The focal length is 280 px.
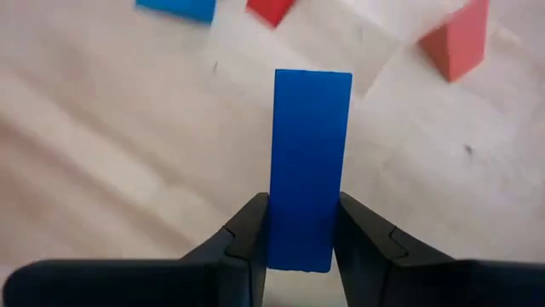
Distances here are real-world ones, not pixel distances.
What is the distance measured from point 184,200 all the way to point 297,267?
17.1cm

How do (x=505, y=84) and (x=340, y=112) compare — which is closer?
(x=340, y=112)

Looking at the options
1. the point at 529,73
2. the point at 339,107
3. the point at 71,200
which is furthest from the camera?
the point at 71,200

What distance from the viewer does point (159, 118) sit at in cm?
23.5

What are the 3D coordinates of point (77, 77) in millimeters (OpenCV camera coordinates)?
(-171, -67, 235)

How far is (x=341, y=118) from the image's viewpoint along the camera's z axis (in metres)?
0.091

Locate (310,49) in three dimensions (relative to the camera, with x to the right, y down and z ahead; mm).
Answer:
(28, -81, 213)

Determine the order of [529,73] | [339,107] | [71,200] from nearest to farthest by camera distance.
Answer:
[339,107], [529,73], [71,200]

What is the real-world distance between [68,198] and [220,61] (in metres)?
0.194

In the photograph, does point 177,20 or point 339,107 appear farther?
point 177,20

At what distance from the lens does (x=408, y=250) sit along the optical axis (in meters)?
0.061

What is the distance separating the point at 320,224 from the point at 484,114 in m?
0.190

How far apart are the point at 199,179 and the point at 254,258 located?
187 millimetres

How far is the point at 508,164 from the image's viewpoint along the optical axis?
212 millimetres

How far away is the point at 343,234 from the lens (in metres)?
0.085

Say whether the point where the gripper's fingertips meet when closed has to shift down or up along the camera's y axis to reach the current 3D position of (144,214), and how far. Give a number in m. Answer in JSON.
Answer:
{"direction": "down", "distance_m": 0.036}

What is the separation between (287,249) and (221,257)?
45 millimetres

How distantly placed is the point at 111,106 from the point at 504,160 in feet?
1.067

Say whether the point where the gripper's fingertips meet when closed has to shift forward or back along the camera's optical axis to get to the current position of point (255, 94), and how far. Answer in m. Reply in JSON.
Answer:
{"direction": "forward", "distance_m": 0.113}

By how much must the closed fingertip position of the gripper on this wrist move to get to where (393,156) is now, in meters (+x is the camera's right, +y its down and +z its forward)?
(0.086, -0.017, 0.111)

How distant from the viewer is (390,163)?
0.222 m

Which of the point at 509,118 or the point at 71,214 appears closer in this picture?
the point at 509,118

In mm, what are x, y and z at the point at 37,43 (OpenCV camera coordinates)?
(-204, -96, 234)

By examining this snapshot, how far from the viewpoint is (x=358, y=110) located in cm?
21.7

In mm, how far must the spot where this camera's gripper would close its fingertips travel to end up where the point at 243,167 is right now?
131

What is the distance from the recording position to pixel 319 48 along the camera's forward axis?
0.212 m

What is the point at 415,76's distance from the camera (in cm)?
20.8
